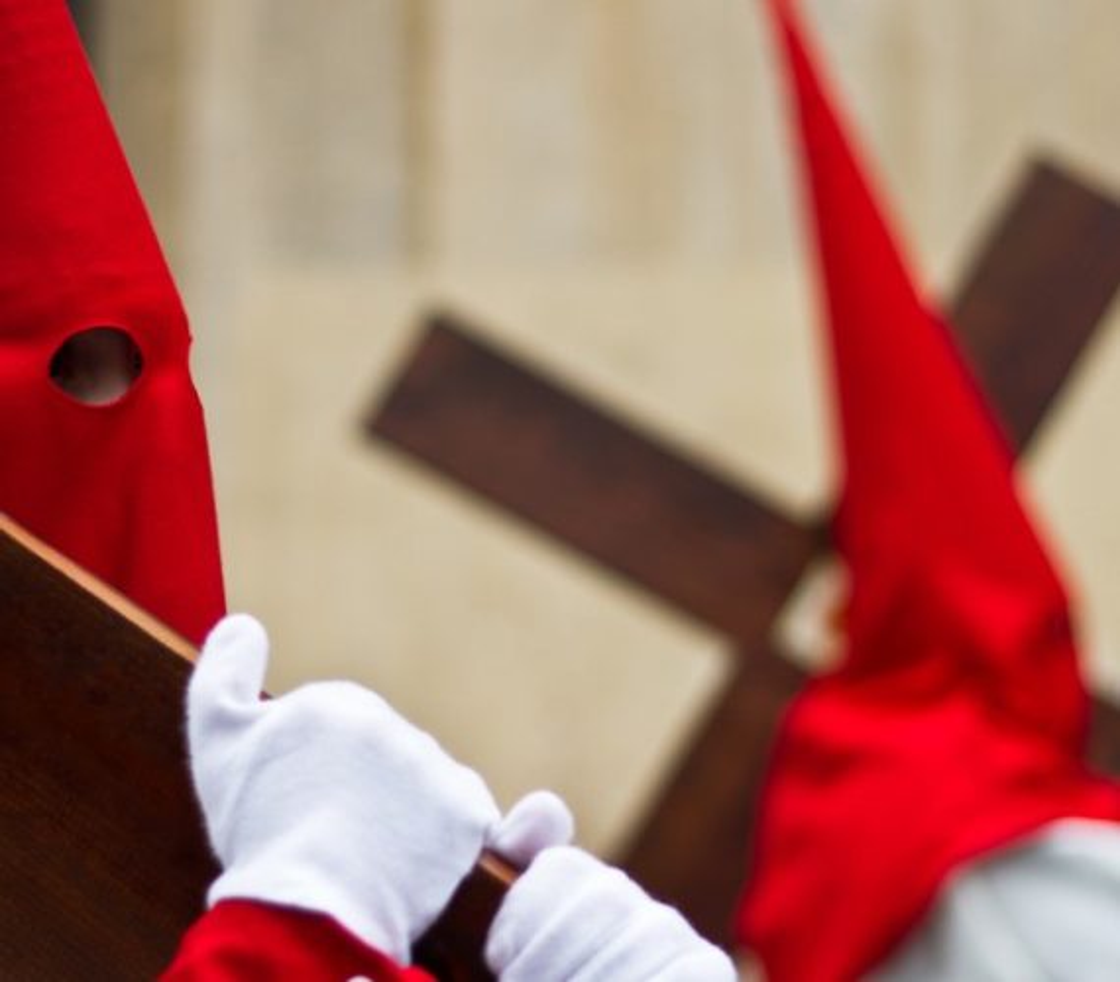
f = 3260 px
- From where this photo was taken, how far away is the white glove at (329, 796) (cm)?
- 112.0 centimeters
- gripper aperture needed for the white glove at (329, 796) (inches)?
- 3.5 inches
